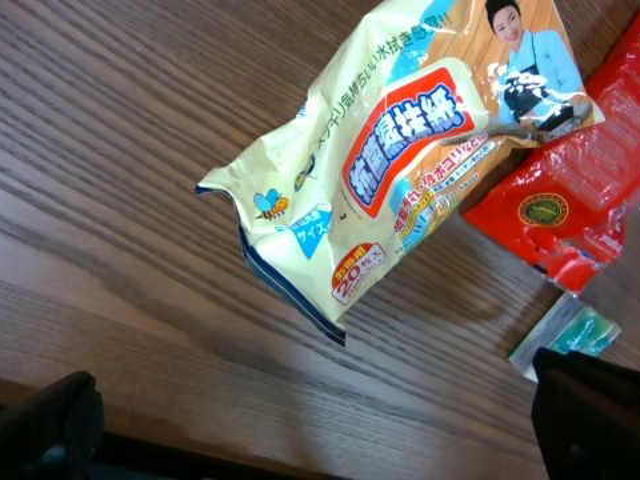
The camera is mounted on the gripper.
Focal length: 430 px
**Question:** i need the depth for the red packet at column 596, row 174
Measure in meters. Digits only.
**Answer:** 0.259

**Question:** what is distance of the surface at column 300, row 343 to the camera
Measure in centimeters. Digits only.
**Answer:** 29.8

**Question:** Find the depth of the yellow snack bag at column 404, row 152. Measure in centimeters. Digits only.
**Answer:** 24.0

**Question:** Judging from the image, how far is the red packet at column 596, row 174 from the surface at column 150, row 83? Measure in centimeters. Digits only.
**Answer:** 25.7

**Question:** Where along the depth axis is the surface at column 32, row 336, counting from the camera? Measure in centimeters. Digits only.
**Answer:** 24.9

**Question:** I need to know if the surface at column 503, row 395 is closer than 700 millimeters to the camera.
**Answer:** yes

